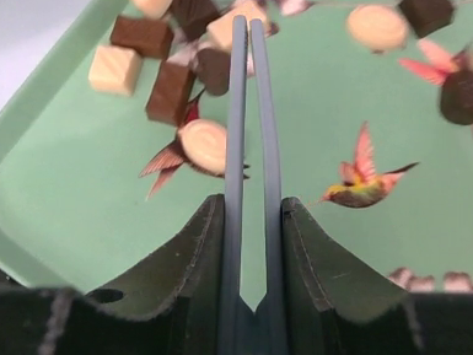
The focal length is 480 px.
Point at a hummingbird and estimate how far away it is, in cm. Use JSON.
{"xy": [363, 181], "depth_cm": 27.9}
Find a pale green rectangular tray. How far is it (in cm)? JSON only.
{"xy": [69, 199], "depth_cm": 28.0}
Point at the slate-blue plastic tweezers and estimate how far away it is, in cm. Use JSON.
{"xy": [235, 161], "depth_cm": 15.0}
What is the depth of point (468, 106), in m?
0.272
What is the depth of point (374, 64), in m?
0.297
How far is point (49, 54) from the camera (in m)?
0.286
